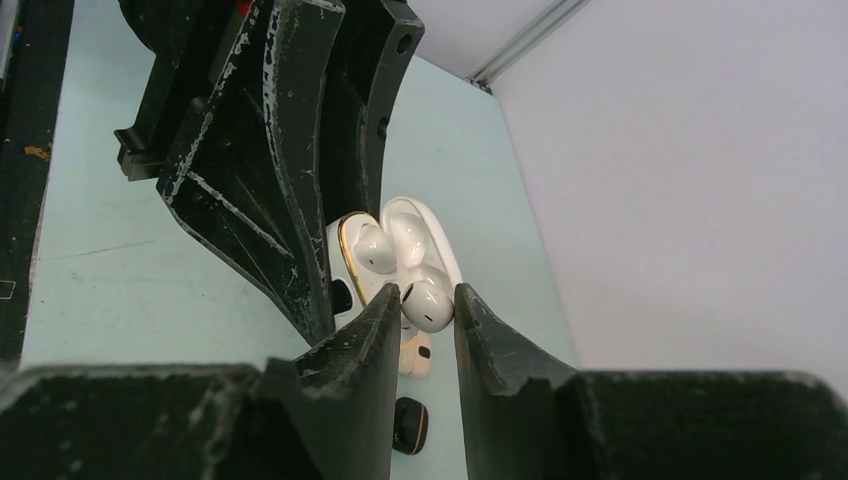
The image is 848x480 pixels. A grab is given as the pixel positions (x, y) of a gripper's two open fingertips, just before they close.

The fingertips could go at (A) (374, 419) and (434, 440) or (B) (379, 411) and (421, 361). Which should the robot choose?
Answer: A

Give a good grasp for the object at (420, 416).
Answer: [[381, 456], [423, 398]]

